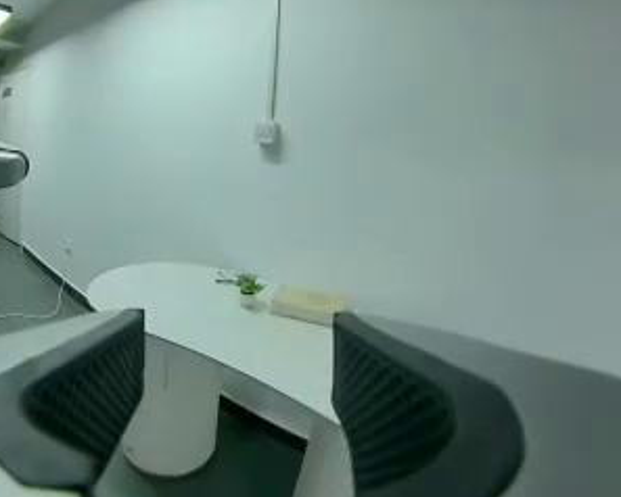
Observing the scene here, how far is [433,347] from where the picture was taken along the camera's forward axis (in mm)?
96

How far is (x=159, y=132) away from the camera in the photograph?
141.3 centimetres

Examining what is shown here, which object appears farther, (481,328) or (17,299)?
(17,299)

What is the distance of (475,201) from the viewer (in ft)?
3.14

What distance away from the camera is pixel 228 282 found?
120.2 cm

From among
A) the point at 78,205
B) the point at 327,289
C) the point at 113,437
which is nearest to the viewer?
the point at 113,437

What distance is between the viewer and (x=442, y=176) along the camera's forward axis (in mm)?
977

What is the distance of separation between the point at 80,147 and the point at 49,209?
32.44 inches

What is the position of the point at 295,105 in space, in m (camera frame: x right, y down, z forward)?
(-0.039, -0.529, 1.106)

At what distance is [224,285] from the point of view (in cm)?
117.6

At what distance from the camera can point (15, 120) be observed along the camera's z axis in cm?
229.5

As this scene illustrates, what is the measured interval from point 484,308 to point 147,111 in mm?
1731

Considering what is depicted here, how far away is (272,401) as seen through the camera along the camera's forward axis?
1381 millimetres

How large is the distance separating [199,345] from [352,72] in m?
0.98

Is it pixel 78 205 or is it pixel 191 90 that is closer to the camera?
pixel 191 90

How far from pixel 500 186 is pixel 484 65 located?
0.37 meters

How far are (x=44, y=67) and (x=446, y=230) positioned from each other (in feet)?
11.04

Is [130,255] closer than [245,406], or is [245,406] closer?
[245,406]

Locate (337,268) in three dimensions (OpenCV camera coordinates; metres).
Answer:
(0.096, 0.071, 1.180)

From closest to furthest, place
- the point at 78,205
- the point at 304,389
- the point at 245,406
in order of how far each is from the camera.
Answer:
the point at 304,389 → the point at 245,406 → the point at 78,205

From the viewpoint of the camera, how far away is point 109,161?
163.7cm

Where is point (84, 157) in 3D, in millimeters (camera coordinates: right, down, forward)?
(-1555, -561, 1760)

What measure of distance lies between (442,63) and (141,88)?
1.50 metres
